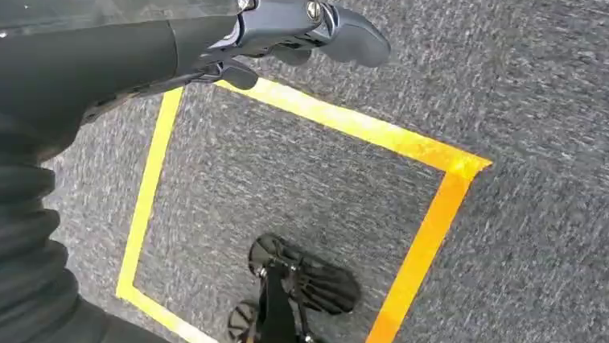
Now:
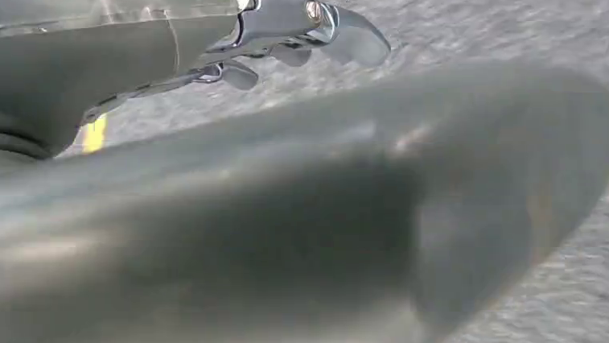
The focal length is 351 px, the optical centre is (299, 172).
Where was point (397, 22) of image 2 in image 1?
[360, 94]
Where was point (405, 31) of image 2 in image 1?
[368, 102]
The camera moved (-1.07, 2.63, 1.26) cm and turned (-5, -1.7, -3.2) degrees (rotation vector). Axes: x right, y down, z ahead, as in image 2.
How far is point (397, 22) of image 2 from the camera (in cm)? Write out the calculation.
Match in image 1: (360, 94)
Lens distortion: small
Corrected for the turn = (360, 94) rotated by (5, 1.7, 3.2) degrees = (378, 65)
Disparity in y = 65 - 22 = 43 px
Pixels from centre = 65 - 172 = -107 px
Depth = (focal length * move down - pixels from centre * move ahead) / disparity = (351 * 2.63 - (-107) * 1.26) / 43 = (923.13 - (-134.82)) / 43 = 1057.95 / 43 = 24.6 cm
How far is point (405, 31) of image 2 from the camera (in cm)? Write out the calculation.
Match in image 1: (368, 102)
Lens distortion: small
Corrected for the turn = (368, 102) rotated by (5, 1.7, 3.2) degrees = (385, 73)
Disparity in y = 73 - 31 = 42 px
Pixels from centre = 73 - 172 = -99 px
Depth = (focal length * move down - pixels from centre * move ahead) / disparity = (351 * 2.63 - (-99) * 1.26) / 42 = (923.13 - (-124.74)) / 42 = 1047.87 / 42 = 24.9 cm
